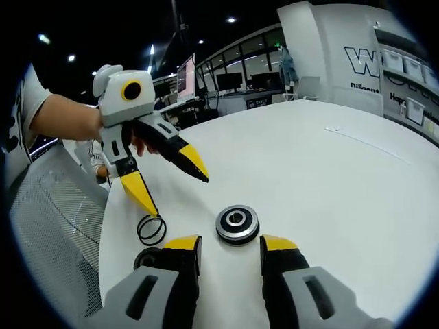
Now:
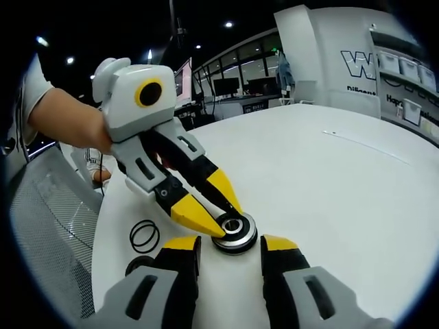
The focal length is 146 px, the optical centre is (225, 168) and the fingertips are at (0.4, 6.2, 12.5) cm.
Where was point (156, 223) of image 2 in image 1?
[163, 217]
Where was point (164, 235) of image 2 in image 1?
[170, 228]
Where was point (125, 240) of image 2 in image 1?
[132, 234]
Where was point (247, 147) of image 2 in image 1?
[249, 143]
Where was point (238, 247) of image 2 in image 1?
[241, 239]
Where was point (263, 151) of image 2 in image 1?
[265, 147]
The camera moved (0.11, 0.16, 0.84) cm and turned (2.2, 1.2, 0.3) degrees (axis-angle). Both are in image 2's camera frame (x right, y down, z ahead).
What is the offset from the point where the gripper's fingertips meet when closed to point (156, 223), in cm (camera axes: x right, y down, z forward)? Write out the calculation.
Same point in image 1: (163, 217)
Lens distortion: too large to triangulate
Depth ~ 16.3 cm
Right of the camera ~ -8.9 cm
Down from the camera ~ 7.1 cm
Offset = (right, down, depth) - fingertips = (-8.9, 7.1, 16.3) - (0.4, 6.2, 12.5) = (-9.3, 0.9, 3.8) cm
Between the fingers? no
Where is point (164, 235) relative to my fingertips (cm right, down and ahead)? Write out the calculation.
Same point in image 1: (170, 228)
Lens distortion: too large to triangulate
Depth ~ 14.5 cm
Right of the camera ~ -7.1 cm
Down from the camera ~ 7.7 cm
Offset = (right, down, depth) - fingertips = (-7.1, 7.7, 14.5) - (0.4, 6.2, 12.5) = (-7.5, 1.5, 2.0) cm
Between the fingers? no
